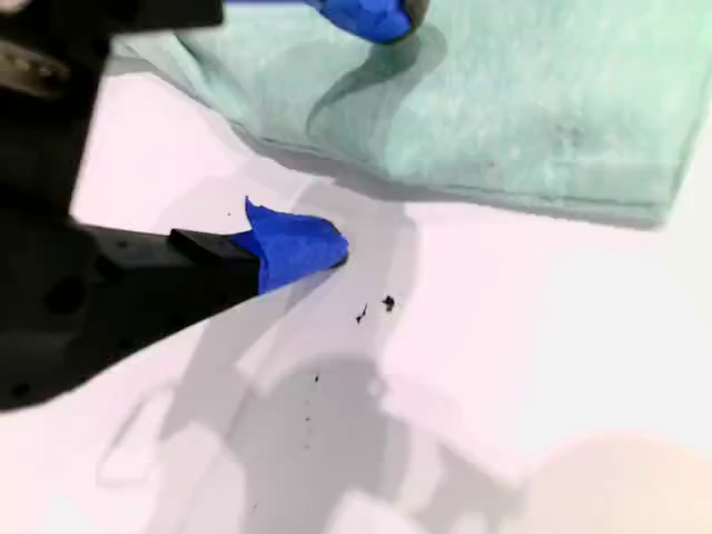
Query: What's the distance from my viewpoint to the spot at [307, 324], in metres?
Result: Approximately 0.143 m
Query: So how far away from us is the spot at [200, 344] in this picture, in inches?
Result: Approximately 6.1 in
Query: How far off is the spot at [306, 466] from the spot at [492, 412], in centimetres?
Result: Approximately 5.1 cm
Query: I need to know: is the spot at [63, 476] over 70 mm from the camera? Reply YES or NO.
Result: YES
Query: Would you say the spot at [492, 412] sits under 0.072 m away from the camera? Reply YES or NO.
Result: NO
